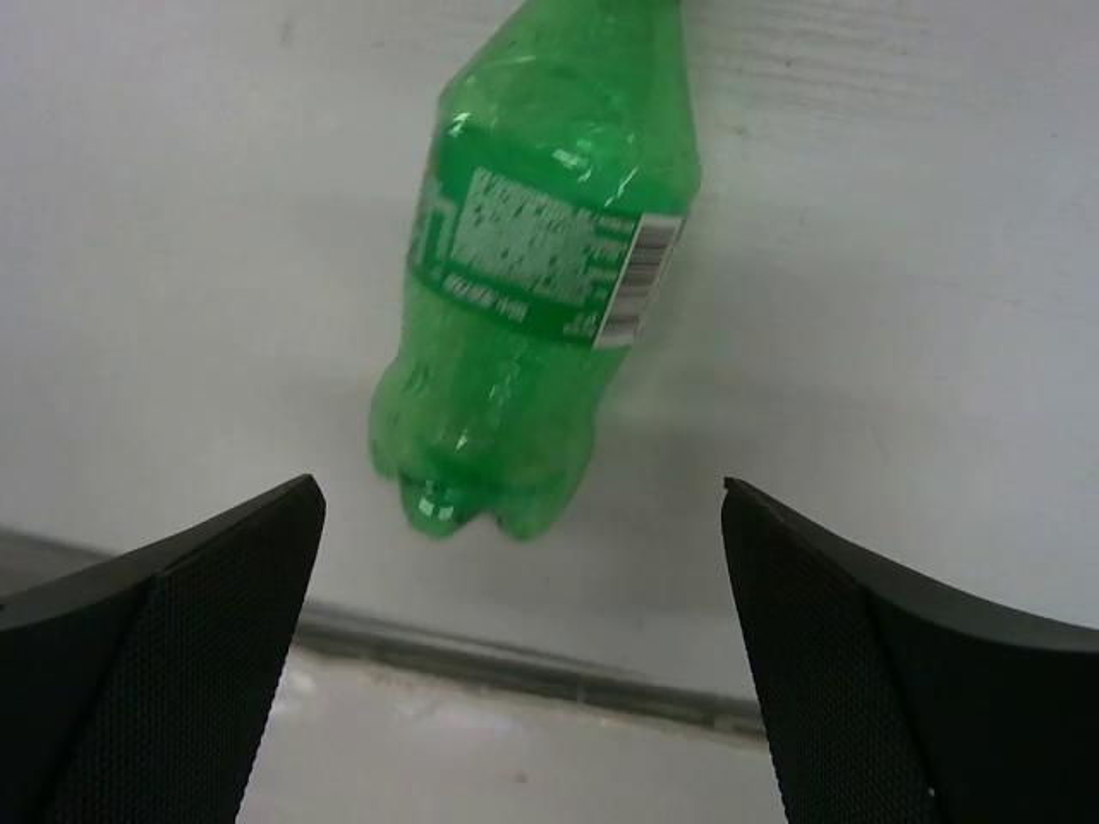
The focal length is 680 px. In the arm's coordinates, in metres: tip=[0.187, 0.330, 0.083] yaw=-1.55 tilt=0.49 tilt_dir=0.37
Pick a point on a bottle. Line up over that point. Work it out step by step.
Bottle: at (562, 179)
Where the gripper would land: (541, 449)
Error right in the image: about 0.005 m
Error up in the image: about 0.066 m
Image right, in the arm's axes = (cos(yaw), sin(yaw)) = (cos(-1.55), sin(-1.55)) = (0.021, -1.000)
Image up, in the arm's axes = (-sin(yaw), cos(yaw)) = (1.000, 0.021)
Move = error right * image right + error up * image up = 0.005 * (0.021, -1.000) + 0.066 * (1.000, 0.021) = (0.066, -0.004) m
New position = tip + move = (0.187, 0.330) + (0.066, -0.004) = (0.253, 0.326) m
Length of the move = sqrt(0.066^2 + (-0.004)^2) = 0.066 m
Lined up to begin with (within 0.02 m)? 0.066 >= 0.02, so no
